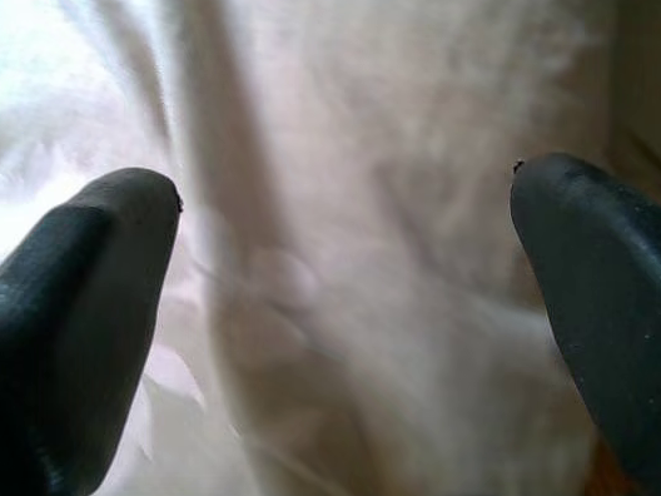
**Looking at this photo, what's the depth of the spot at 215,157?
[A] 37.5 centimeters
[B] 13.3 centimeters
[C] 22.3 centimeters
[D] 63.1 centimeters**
B

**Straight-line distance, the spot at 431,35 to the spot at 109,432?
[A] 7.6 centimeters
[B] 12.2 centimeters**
B

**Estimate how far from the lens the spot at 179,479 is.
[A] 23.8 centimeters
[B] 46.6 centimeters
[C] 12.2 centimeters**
C

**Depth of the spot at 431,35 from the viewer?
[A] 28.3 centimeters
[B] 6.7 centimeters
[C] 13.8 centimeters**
C

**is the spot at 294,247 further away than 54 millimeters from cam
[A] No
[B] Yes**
B

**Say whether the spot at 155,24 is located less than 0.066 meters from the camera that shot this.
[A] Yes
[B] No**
B

